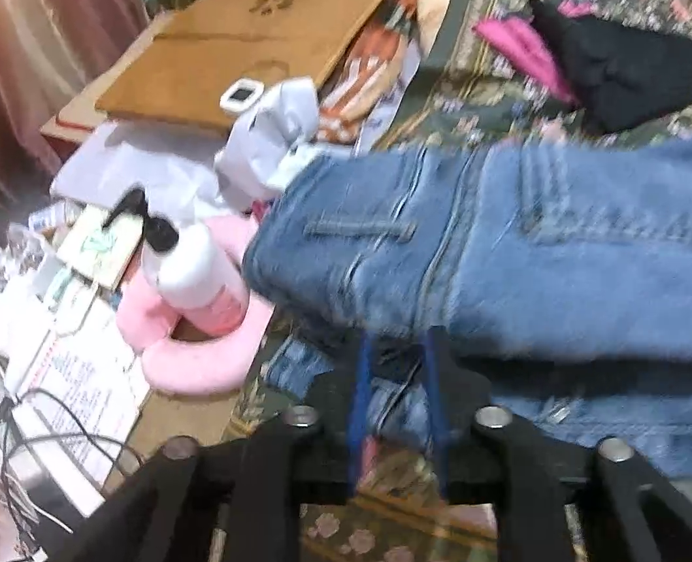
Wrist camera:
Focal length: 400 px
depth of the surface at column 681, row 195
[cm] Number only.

13.5

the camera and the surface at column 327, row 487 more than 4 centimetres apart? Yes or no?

yes

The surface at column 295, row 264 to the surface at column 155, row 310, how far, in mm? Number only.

264

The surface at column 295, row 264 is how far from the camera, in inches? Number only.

6.8

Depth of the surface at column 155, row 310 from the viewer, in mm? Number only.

370

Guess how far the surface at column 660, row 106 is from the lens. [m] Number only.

0.253

